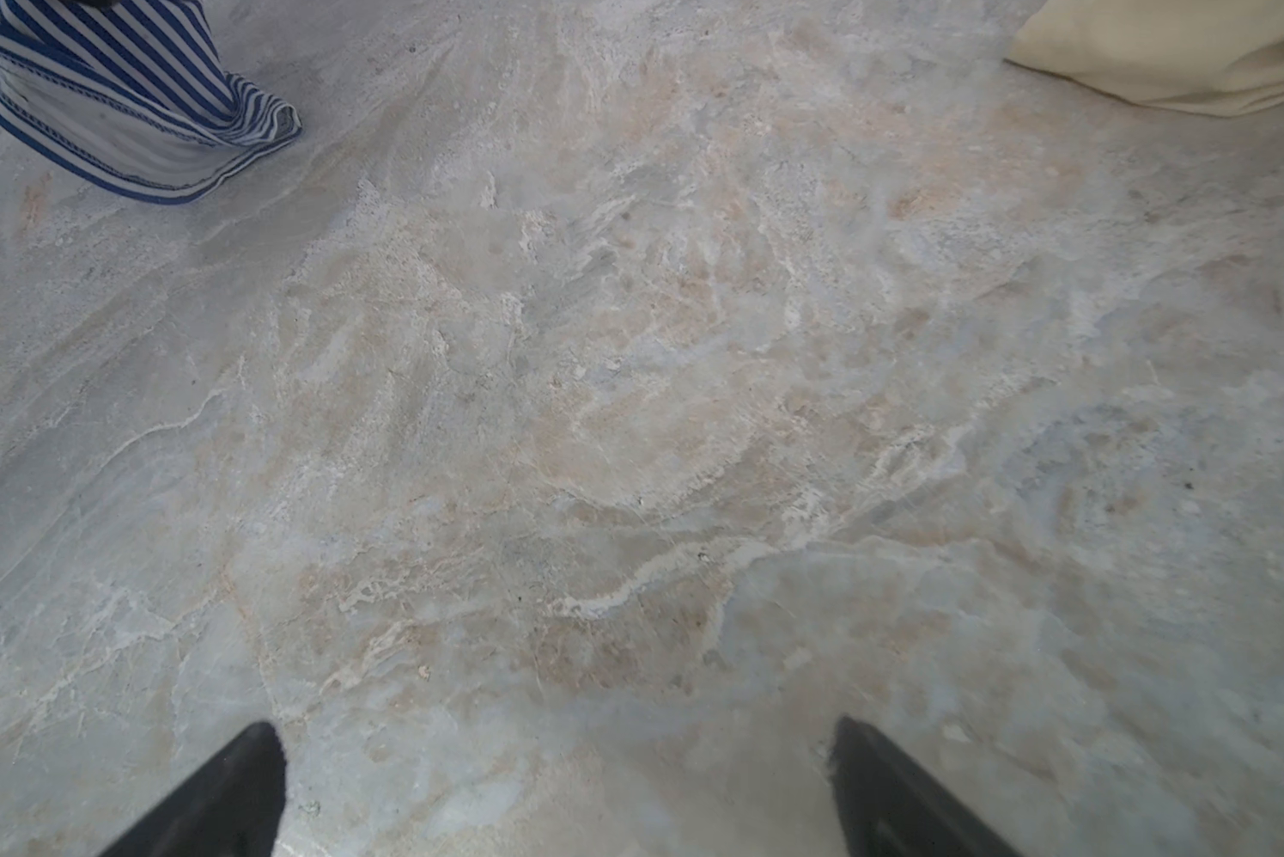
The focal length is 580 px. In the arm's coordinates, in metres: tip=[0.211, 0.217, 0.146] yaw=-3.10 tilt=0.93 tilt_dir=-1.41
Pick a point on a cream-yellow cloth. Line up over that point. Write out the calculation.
Cream-yellow cloth: pixel (1207, 11)
Going straight down, the gripper lands at: (619, 734)
Error right in the picture ≈ 0.265 m
Error up in the picture ≈ 0.255 m
Picture right, in the arm's axes = (cos(yaw), sin(yaw)) = (cos(-3.10), sin(-3.10)) = (-0.999, -0.042)
Picture up, in the arm's axes = (-sin(yaw), cos(yaw)) = (0.042, -0.999)
Move = error right * picture right + error up * picture up = 0.265 * (-0.999, -0.042) + 0.255 * (0.042, -0.999) = (-0.254, -0.266) m
New position = tip + move = (0.211, 0.217) + (-0.254, -0.266) = (-0.043, -0.049) m
Distance to move = sqrt((-0.254)^2 + (-0.266)^2) = 0.368 m
Lined up to begin with (within 0.02 m)? 0.368 >= 0.02, so no
